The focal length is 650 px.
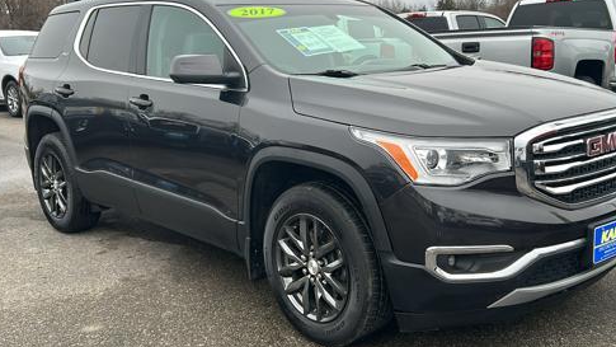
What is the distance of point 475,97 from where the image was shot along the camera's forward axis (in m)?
2.93

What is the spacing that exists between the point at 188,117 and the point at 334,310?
1.39 meters

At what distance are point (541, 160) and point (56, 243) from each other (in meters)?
3.81

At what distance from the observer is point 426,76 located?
134 inches

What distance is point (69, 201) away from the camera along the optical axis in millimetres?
5067

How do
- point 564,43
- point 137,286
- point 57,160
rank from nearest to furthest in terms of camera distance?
1. point 137,286
2. point 57,160
3. point 564,43

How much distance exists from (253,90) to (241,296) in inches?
49.6

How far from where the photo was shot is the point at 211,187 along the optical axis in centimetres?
359

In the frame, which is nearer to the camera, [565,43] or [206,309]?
[206,309]

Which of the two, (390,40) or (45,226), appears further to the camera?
(45,226)

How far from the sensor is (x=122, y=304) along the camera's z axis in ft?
12.5

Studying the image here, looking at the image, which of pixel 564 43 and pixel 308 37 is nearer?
pixel 308 37

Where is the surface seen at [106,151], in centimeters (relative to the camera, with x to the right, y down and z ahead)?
(-137, -15, 443)

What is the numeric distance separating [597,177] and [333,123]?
1216 millimetres

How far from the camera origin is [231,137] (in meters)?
3.39

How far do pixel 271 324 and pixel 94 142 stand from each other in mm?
1965

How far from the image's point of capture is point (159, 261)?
4.53m

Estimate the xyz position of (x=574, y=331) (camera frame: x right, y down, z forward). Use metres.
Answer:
(1.33, 0.78, 3.17)

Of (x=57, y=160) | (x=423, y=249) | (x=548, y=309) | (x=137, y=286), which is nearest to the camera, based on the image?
(x=423, y=249)

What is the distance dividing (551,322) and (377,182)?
4.37ft

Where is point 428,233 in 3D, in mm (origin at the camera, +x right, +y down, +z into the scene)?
(486, 240, 2585)

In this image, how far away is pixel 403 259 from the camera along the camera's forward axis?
2.67m

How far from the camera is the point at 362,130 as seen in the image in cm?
280
